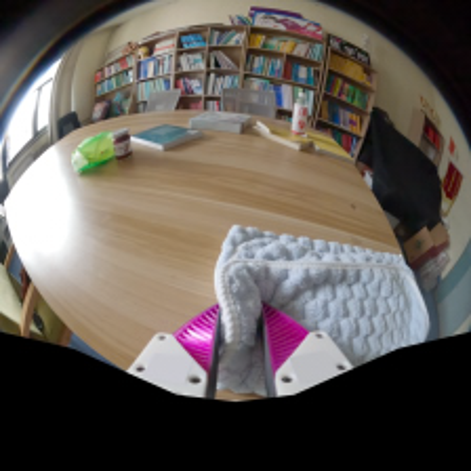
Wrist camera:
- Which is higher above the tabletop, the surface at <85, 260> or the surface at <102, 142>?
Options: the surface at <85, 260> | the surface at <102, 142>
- the surface at <102, 142>
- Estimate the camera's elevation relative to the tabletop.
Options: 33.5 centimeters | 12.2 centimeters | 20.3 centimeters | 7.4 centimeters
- 20.3 centimeters
